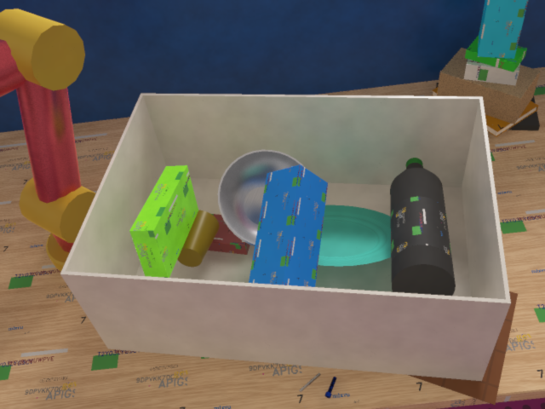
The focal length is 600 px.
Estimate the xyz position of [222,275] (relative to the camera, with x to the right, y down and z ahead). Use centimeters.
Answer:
(-9.0, 12.8, 106.9)

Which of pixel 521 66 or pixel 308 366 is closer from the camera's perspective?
pixel 308 366

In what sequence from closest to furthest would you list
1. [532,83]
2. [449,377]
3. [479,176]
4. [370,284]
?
1. [449,377]
2. [479,176]
3. [370,284]
4. [532,83]

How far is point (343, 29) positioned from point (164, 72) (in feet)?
1.314

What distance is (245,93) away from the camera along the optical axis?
1370 millimetres

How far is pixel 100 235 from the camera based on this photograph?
0.942 m

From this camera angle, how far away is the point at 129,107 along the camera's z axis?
138.0cm

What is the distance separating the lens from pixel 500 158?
47.02 inches

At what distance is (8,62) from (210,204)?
46.8 centimetres

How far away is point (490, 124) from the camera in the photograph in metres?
1.221

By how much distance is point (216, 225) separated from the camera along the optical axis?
3.480 feet

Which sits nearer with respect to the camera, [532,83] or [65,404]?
[65,404]

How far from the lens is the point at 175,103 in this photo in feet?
3.578

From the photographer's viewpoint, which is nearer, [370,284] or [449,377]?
[449,377]

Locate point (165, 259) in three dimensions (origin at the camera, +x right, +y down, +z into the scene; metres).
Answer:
(-0.162, 0.083, 0.900)

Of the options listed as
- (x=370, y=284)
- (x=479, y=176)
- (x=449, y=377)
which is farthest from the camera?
(x=370, y=284)

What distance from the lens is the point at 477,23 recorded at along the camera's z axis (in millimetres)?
1272

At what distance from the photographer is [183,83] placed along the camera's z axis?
1.340m

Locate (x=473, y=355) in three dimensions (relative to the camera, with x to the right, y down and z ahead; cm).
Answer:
(28.4, 21.4, 84.4)

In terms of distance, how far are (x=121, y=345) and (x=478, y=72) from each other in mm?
855

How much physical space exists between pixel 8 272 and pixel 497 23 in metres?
1.030

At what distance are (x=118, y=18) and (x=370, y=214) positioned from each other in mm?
641

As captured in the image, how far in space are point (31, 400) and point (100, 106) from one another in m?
0.685
